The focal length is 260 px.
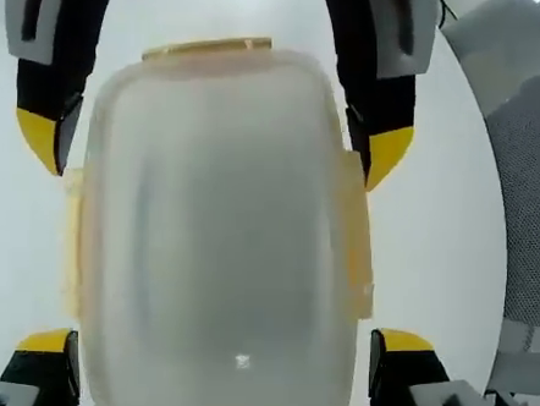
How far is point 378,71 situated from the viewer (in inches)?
2.80

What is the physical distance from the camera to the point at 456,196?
0.175 metres

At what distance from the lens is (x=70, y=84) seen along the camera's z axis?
0.066 metres

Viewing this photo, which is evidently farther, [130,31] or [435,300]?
[130,31]

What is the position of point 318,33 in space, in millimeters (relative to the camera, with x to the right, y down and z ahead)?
(49, -155, 200)

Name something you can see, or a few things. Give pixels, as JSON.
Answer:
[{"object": "clear rectangular plastic food container", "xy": [218, 246]}]

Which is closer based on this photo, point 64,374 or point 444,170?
point 64,374

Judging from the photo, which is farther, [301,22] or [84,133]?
[301,22]

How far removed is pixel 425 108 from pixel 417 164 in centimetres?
6.2

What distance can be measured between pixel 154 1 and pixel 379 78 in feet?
0.903

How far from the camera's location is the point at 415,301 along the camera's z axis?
0.507ft

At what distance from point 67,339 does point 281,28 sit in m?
0.264

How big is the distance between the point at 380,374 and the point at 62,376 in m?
0.108

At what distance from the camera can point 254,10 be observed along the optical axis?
203 mm

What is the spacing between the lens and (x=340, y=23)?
0.067 m

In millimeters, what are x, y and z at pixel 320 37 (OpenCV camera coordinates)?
(51, -150, 199)

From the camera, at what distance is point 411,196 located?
0.171m

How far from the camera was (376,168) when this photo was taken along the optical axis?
0.108 meters
